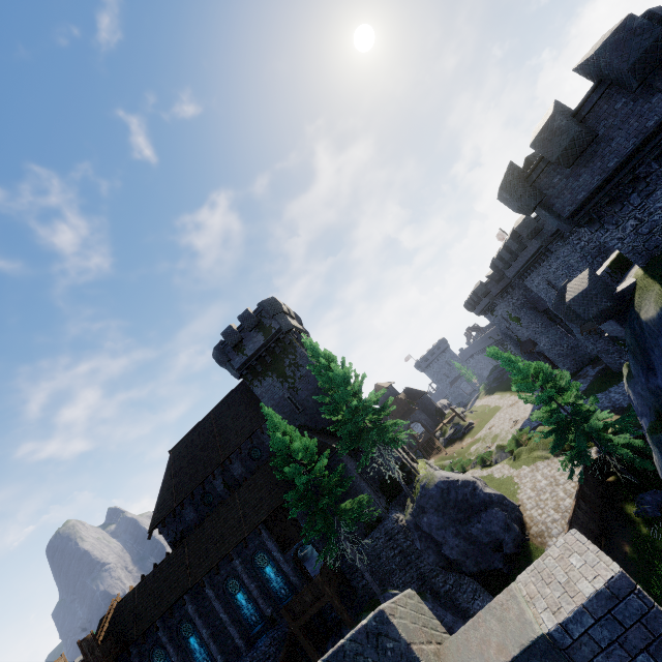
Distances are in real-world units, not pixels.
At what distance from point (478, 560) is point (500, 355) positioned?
12648 millimetres

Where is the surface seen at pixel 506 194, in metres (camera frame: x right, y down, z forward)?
(8.14, -6.31, 15.36)

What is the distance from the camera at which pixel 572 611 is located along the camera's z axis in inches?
128

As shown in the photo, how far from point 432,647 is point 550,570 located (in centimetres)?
173

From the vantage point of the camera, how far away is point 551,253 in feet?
101

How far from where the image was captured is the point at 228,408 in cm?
3288

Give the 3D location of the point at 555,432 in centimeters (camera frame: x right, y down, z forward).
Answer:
(1375, 623, 2023)

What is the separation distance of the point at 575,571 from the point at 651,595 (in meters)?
18.1

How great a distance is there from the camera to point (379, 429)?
69.9ft

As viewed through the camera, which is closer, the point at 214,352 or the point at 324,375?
the point at 324,375

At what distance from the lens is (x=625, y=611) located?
3172 millimetres

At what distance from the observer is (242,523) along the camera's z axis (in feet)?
83.6

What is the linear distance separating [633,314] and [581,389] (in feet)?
97.4

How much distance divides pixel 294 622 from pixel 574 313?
24.8 m

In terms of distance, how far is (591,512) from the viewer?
60.3ft

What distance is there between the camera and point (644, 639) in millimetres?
3105

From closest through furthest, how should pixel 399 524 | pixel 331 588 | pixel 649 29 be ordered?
pixel 649 29 < pixel 331 588 < pixel 399 524

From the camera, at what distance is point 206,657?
24.5 meters

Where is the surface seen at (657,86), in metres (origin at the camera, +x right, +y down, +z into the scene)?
(10.53, -7.89, 10.68)

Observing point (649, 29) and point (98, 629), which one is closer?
point (649, 29)

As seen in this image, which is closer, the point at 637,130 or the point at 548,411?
the point at 637,130

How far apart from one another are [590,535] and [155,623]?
99.5 ft

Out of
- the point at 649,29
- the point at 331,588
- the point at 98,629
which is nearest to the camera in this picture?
the point at 649,29
